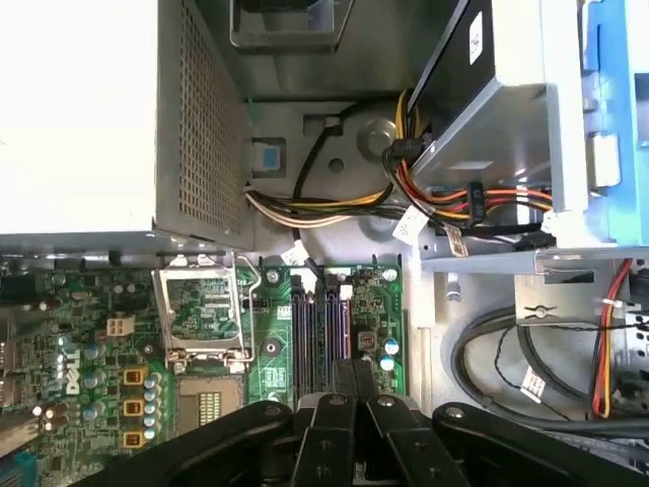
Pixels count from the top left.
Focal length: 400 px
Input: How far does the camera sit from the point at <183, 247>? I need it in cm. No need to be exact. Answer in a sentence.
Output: The point at <183, 247> appears at a camera distance of 17 centimetres.
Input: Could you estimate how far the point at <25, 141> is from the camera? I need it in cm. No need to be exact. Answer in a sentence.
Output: The range from the camera to the point at <25, 141> is 11 centimetres.
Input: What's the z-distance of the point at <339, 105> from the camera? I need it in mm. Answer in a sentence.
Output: Seen from the camera, the point at <339, 105> lies at a depth of 261 millimetres.
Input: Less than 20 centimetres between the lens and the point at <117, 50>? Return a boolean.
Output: True
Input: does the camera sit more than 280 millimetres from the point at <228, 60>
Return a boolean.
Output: False
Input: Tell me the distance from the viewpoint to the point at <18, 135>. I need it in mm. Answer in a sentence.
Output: The estimated depth of the point at <18, 135> from the camera is 106 millimetres.
